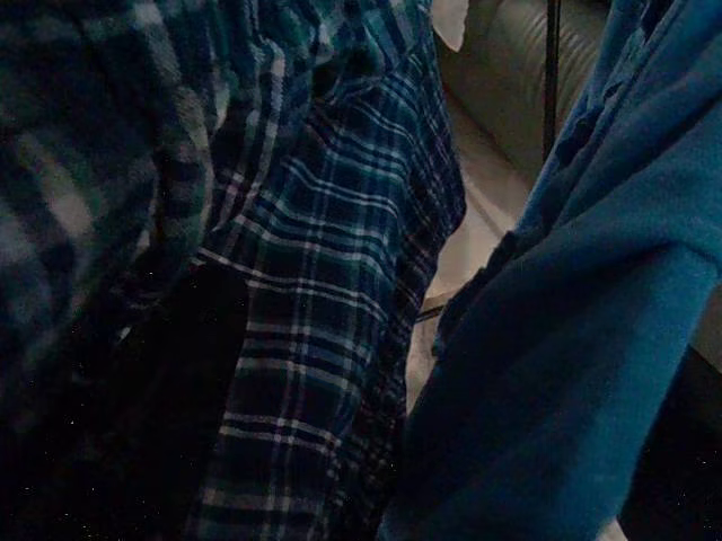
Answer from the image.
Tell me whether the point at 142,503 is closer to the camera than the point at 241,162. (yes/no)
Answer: Yes
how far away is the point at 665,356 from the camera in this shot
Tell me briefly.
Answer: It's about 6.7 centimetres away.
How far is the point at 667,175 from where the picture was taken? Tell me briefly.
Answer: The depth is 7.8 centimetres.
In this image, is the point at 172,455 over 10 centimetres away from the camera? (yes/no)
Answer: No
